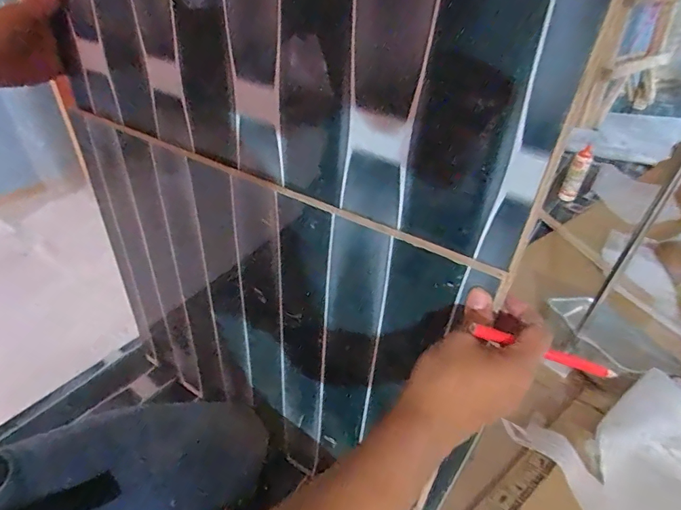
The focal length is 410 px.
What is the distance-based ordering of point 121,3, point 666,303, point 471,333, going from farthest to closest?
point 666,303 → point 121,3 → point 471,333

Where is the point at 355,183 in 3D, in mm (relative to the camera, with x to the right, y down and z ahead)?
(14, -67, 389)

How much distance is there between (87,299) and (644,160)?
216.6 cm

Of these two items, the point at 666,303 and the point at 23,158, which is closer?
the point at 666,303

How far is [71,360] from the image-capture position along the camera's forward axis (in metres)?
1.235

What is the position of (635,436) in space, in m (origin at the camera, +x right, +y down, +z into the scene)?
(0.523, 0.321, 0.731)

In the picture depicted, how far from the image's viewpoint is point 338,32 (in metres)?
0.331

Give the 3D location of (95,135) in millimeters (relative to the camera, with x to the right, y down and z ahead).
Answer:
(-347, -170, 585)

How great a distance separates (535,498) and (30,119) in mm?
1642

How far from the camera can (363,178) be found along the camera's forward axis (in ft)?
1.250

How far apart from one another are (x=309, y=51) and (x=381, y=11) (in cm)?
6.7

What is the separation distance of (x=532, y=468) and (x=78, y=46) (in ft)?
3.038

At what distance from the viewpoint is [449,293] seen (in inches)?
14.54

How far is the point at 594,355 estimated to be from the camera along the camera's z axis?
2.701 ft

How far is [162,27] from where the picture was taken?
0.439m

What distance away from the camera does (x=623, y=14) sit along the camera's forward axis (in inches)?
76.37

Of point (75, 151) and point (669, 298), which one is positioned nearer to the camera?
point (669, 298)

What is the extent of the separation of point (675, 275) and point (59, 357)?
175.1 cm

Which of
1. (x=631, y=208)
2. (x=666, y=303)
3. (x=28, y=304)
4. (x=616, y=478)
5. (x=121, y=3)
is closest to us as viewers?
(x=121, y=3)

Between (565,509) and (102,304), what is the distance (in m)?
1.296

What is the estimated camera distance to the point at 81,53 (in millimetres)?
515

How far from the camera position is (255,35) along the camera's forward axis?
366 mm
